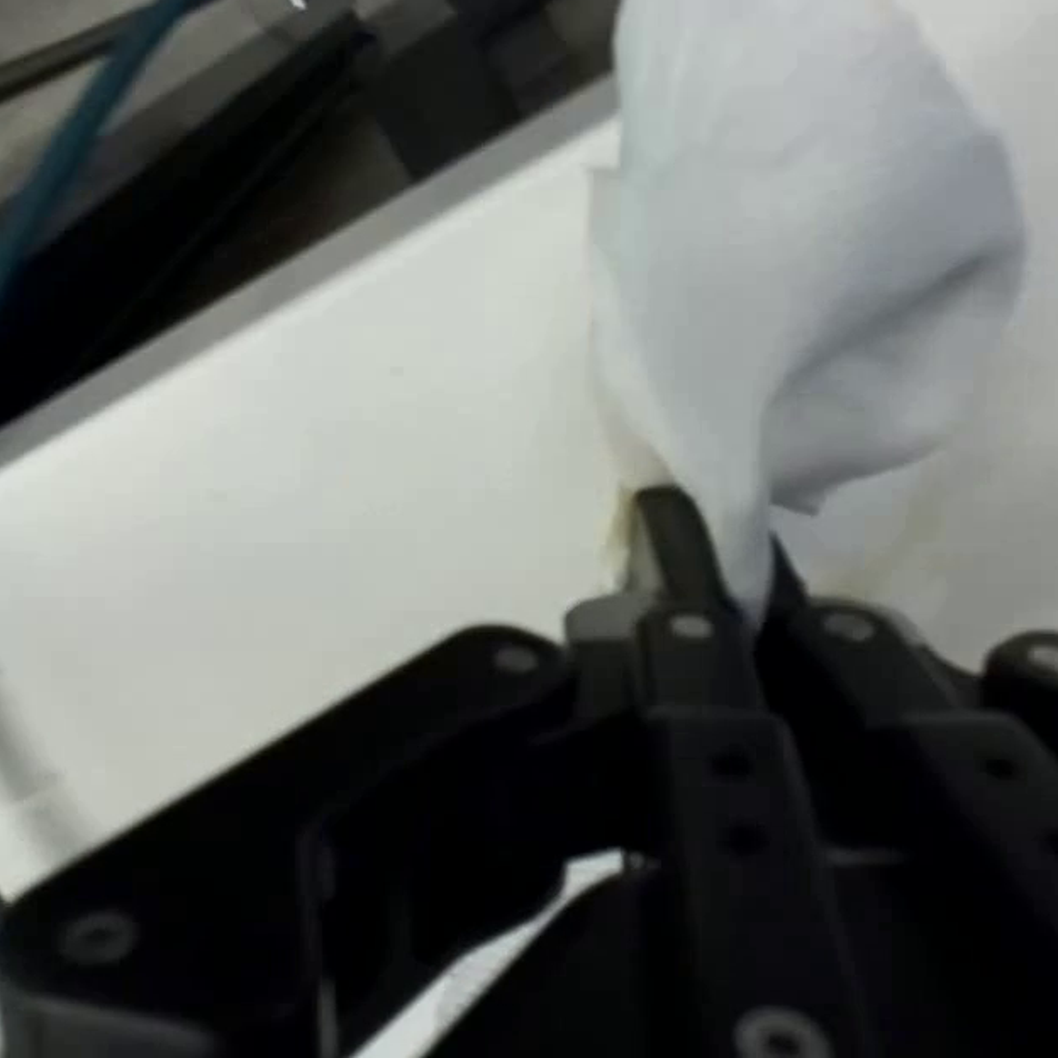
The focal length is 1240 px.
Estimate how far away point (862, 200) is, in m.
0.145
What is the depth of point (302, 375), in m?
0.242
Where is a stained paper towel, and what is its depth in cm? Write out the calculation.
Pixel: (807, 224)
Edge pixels: (596, 350), (926, 48)
Size in the image = sqrt((926 - 596)**2 + (350 - 48)**2) = 447 px
True size ~ 5.2 cm
Distance from the camera = focal length * true size / size in the image = 1240 * 5.2 / 447 = 14.4 cm
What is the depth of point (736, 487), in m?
0.152
